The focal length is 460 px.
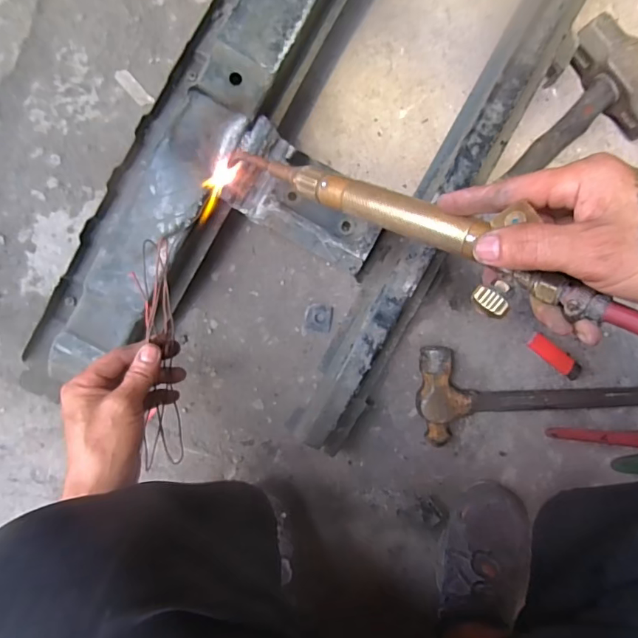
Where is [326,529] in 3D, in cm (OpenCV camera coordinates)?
(0.9, 25.0, 55.1)

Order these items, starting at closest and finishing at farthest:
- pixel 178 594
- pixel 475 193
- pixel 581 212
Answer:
pixel 178 594 → pixel 581 212 → pixel 475 193

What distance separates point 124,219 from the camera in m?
0.477

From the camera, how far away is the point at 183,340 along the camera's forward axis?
1.858 feet

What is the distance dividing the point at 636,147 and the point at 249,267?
0.555 m

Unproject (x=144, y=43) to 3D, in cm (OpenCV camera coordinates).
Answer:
(-22.0, -34.6, 58.2)

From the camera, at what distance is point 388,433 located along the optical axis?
589 millimetres

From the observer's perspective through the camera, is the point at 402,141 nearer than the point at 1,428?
No

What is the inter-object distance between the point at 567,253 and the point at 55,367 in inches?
19.77

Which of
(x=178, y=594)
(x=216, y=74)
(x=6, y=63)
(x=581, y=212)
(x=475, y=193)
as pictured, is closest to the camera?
(x=178, y=594)

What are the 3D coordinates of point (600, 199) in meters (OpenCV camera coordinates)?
(0.141, -0.060, 0.231)

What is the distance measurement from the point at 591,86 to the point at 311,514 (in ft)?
2.150

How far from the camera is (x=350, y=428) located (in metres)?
0.542

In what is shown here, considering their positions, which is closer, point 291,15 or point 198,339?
point 291,15

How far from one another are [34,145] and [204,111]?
0.798 ft

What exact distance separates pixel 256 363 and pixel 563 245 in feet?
1.353

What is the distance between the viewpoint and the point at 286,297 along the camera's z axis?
583mm

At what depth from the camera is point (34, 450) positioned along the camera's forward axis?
1.708 ft

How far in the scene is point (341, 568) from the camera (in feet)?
1.775

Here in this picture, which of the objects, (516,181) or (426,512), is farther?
(426,512)

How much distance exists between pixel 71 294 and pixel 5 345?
0.352ft

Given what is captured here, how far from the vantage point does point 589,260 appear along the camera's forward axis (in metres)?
0.223

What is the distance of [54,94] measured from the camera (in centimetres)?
57.0
